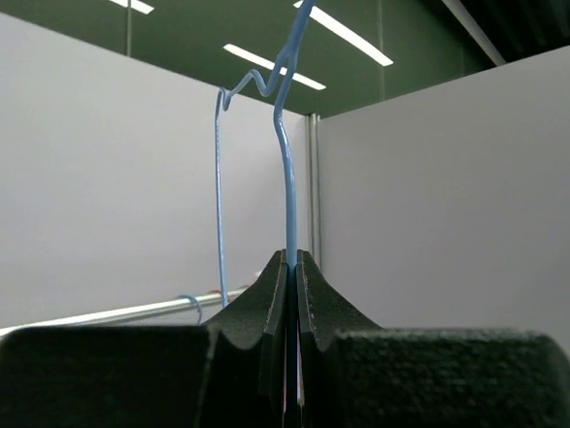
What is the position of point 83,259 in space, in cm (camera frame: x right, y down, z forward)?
(-33.2, 7.5, 63.2)

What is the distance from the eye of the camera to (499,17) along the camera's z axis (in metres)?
2.29

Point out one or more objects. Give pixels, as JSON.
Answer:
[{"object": "blue hanger", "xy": [288, 185]}]

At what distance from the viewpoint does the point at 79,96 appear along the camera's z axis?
644 mm

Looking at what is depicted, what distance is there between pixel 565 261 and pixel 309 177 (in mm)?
615

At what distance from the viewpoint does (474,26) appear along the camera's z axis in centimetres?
232.2

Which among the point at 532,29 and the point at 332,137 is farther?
the point at 532,29

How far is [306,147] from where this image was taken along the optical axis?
1.05 metres

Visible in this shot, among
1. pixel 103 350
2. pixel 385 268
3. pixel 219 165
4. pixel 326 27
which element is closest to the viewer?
pixel 103 350

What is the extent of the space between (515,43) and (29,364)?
10.331 feet

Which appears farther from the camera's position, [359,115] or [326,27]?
[326,27]

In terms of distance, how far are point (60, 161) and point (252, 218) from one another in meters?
0.41

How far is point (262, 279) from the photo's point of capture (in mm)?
112

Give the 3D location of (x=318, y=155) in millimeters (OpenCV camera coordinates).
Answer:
(94, -161, 1055)

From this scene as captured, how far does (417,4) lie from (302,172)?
1.39m

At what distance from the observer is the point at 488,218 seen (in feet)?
2.47

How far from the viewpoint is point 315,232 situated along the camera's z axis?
1042mm

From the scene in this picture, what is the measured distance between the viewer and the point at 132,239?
69.4 centimetres
